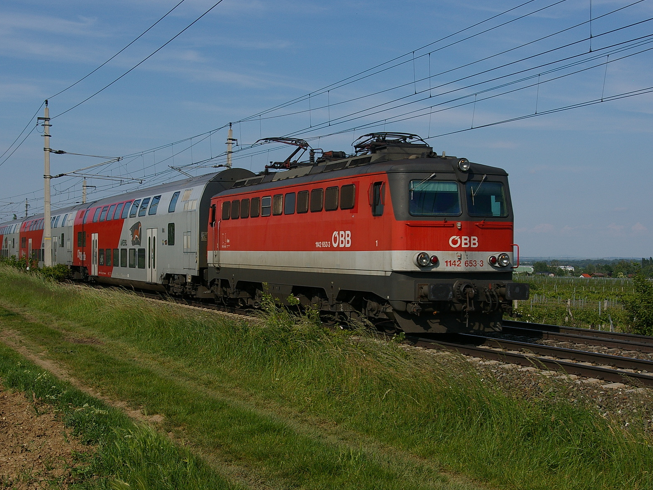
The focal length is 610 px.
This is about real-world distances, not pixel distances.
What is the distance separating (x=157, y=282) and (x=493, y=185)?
1459cm

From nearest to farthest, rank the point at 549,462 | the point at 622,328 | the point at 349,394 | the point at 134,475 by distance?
the point at 134,475 → the point at 549,462 → the point at 349,394 → the point at 622,328

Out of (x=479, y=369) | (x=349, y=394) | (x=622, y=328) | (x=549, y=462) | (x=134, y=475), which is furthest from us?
(x=622, y=328)

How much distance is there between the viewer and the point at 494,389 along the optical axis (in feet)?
24.1

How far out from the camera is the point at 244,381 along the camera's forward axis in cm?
938

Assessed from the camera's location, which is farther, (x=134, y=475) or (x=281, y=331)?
(x=281, y=331)

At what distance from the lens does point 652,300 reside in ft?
55.1

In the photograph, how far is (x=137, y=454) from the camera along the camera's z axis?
5.40m

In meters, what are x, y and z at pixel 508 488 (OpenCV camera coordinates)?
(1.60, 2.14, 5.49)

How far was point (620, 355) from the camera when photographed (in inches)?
465

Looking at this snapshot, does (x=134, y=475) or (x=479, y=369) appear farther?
(x=479, y=369)

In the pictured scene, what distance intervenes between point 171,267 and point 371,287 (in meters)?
11.8

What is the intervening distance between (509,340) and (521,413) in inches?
259

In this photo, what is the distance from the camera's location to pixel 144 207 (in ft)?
81.8

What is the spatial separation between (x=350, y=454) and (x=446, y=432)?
1312mm

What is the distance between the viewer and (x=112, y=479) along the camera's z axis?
5027 millimetres

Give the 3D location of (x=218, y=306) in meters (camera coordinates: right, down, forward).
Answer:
(-3.59, 2.05, 20.18)

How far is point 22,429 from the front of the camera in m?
6.48

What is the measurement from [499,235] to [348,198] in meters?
3.26

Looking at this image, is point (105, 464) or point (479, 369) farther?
point (479, 369)

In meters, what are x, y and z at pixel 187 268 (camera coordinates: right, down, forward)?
(-4.88, 0.82, 21.31)

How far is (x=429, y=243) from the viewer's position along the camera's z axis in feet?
40.0

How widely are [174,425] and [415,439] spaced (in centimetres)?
283
